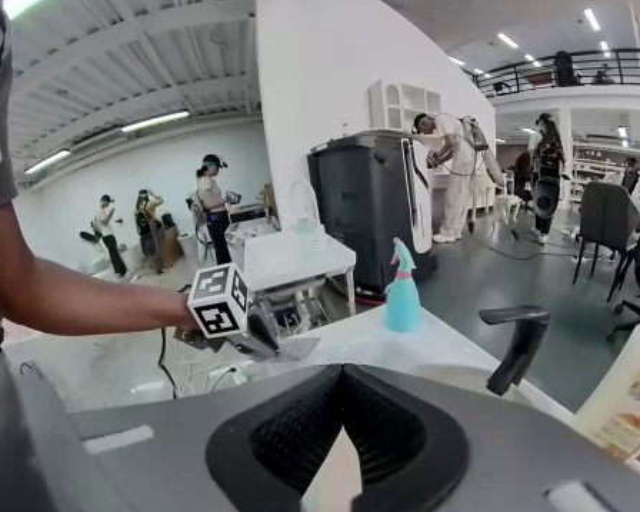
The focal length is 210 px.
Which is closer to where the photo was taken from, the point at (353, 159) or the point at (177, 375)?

point at (353, 159)

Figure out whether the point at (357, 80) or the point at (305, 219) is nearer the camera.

point at (305, 219)

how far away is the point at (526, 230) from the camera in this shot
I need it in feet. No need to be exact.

7

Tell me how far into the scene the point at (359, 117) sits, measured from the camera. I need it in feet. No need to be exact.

7

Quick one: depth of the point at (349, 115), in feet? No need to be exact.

7

